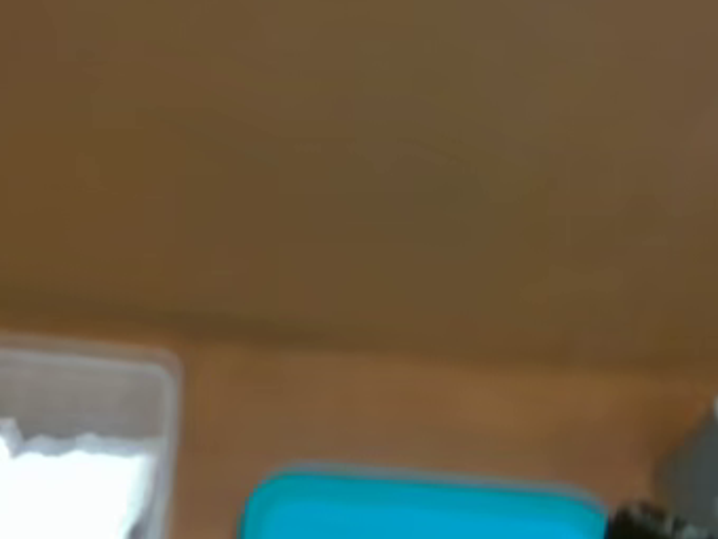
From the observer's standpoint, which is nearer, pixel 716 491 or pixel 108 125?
pixel 108 125

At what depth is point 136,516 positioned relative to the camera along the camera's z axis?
0.470 metres

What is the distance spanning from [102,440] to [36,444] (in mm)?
49

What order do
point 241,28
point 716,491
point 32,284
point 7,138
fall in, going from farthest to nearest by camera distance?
point 32,284 → point 716,491 → point 7,138 → point 241,28

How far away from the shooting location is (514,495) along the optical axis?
0.574m

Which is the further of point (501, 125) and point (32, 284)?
point (32, 284)

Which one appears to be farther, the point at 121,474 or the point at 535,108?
the point at 535,108

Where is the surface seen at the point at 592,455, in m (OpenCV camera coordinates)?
(0.210, 0.170, 0.647)

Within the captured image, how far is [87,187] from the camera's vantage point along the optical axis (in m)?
0.544

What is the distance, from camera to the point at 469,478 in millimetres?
597

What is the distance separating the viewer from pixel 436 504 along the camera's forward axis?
562mm

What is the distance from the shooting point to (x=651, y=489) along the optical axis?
24.81 inches

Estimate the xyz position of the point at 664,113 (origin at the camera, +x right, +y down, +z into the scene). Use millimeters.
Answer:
(229, -118, 552)

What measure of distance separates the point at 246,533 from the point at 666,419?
0.436m

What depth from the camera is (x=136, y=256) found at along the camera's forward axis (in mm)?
592

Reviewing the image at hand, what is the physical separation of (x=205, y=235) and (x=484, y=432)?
30.9 centimetres

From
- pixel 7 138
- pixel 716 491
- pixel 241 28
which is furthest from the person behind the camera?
pixel 716 491

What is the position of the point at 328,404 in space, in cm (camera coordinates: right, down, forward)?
(-3.0, 12.5, 63.1)

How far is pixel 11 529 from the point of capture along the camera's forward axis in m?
0.444

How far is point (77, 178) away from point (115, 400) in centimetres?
18.4

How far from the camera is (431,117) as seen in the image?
0.534 m

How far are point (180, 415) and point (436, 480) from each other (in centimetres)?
22.6

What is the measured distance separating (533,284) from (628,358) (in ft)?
0.513
